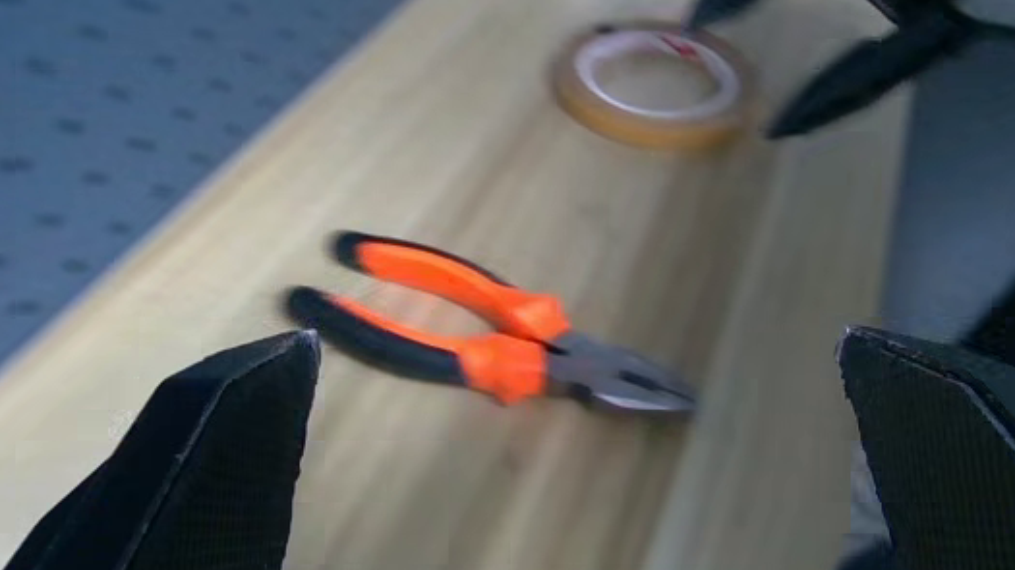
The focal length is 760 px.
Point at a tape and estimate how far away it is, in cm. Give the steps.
Pixel: (602, 53)
Edges: (556, 68), (756, 101)
Span in the image = √((756 - 556)² + (101 - 68)²) = 203 px
True span ≈ 10.5 cm
Depth = focal length · true span / span in the image = 760 · 10.5 / 203 = 39.3 cm
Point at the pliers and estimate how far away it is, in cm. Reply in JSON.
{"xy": [534, 354], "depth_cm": 26.1}
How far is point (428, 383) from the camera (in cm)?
27.4
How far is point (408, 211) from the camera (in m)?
0.335
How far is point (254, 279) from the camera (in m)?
0.306
